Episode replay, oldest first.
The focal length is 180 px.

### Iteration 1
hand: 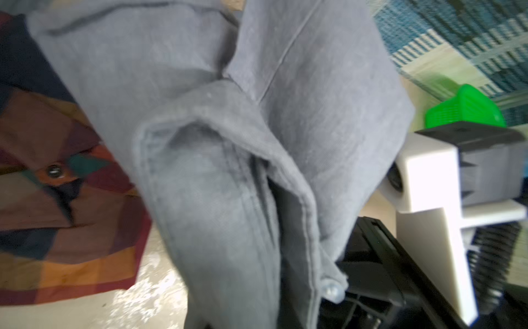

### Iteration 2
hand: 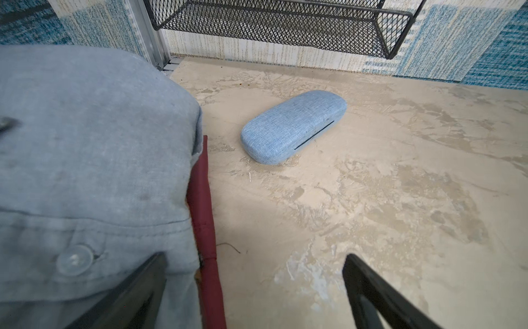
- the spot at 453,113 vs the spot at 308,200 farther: spot at 453,113
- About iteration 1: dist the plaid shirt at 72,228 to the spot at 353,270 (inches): 10.4
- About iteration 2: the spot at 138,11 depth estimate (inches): 14.0
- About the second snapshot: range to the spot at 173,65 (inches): 15.7
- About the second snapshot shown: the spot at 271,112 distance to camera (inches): 9.0
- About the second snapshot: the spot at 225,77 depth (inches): 13.7
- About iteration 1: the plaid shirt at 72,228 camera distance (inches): 7.6
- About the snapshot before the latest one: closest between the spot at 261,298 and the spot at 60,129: spot at 261,298
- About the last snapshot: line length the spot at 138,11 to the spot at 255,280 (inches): 18.5
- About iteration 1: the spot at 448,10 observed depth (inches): 17.0
